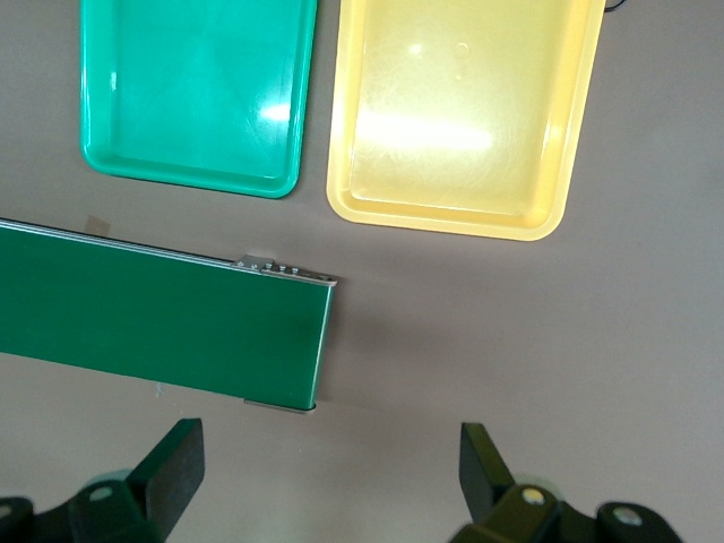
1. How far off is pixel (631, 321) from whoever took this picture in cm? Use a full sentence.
The camera depth at pixel (631, 321) is 53.3 cm.
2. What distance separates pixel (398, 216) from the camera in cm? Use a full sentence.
Measured from the camera, pixel (398, 216) is 49.6 cm away.
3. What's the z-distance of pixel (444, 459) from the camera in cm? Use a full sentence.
The distance between the lens and pixel (444, 459) is 58.7 cm.
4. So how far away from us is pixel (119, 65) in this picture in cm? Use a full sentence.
Seen from the camera, pixel (119, 65) lies at a depth of 49.7 cm.
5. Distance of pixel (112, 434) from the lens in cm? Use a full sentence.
From where the picture was taken, pixel (112, 434) is about 60.4 cm away.
